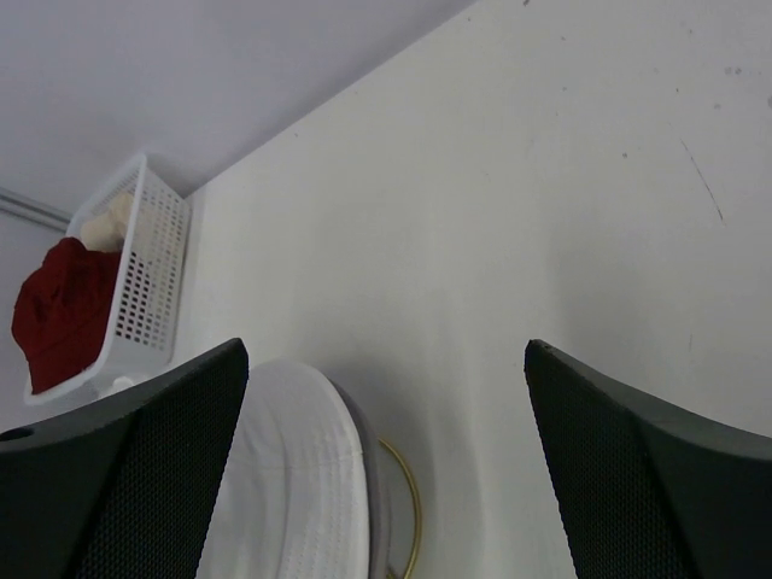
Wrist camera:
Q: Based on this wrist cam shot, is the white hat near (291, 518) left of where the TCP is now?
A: Yes
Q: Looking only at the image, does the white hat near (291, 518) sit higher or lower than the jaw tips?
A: Lower
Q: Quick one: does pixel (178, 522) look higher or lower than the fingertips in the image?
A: Lower
